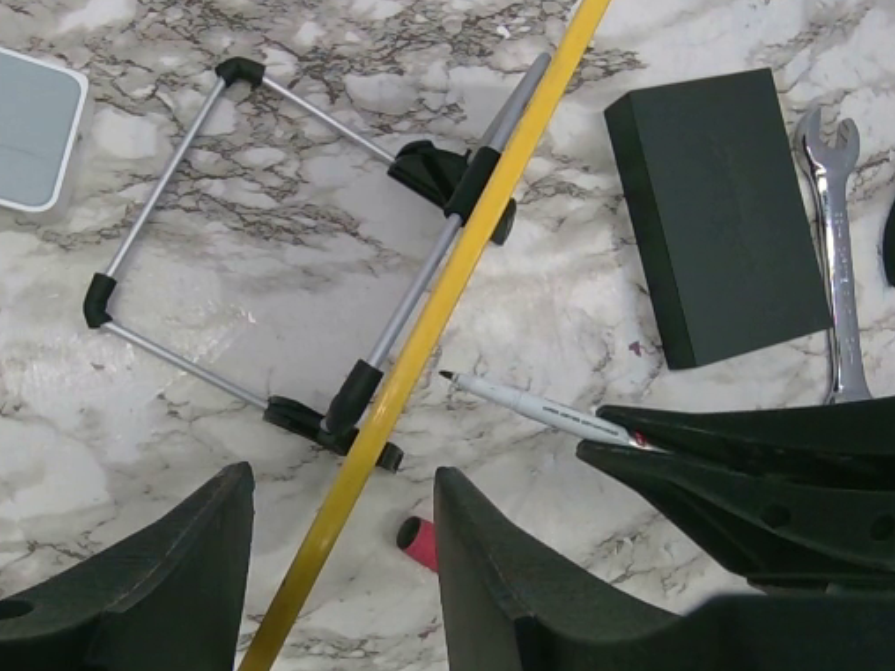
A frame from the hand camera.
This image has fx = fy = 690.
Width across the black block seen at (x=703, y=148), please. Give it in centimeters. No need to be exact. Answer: 10 centimeters.
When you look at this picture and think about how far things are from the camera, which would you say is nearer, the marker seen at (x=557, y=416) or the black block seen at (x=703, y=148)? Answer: The marker.
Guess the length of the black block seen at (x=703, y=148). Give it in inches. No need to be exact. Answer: 6 inches.
